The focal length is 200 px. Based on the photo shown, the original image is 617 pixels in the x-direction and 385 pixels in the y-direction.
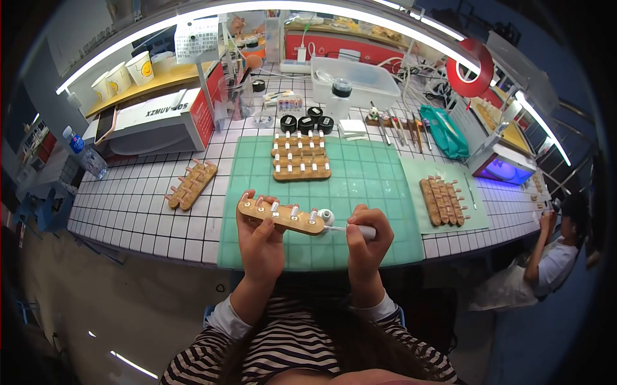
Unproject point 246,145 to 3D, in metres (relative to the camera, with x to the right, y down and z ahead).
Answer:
(-0.124, -0.123, 0.427)

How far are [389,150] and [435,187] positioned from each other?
14.9 centimetres

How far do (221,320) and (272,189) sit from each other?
10.99 inches

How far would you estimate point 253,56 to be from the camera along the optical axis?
350mm

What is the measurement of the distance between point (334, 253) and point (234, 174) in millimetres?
250

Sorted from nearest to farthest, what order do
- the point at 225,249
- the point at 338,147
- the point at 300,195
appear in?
1. the point at 225,249
2. the point at 300,195
3. the point at 338,147

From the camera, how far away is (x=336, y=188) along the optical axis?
392 mm

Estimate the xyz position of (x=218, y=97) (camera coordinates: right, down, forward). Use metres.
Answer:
(-0.208, -0.259, 0.419)

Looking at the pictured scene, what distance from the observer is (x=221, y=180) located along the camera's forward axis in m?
0.39

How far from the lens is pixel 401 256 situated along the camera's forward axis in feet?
1.10

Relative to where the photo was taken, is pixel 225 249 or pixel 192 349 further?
pixel 225 249

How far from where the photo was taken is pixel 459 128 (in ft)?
1.51

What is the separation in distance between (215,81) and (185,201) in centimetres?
30.3

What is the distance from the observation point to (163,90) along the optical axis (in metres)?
0.33

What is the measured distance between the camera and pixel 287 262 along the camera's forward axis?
0.32 meters

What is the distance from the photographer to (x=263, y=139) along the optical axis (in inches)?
17.29

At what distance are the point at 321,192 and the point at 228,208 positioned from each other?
18.2 centimetres

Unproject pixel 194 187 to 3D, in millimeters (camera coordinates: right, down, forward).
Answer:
(-216, -25, 358)

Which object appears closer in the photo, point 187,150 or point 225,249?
point 225,249

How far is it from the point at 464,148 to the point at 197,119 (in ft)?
2.28

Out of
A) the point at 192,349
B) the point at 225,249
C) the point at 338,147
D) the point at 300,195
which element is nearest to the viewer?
the point at 192,349

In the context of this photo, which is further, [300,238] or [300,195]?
[300,195]

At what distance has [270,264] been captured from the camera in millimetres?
273
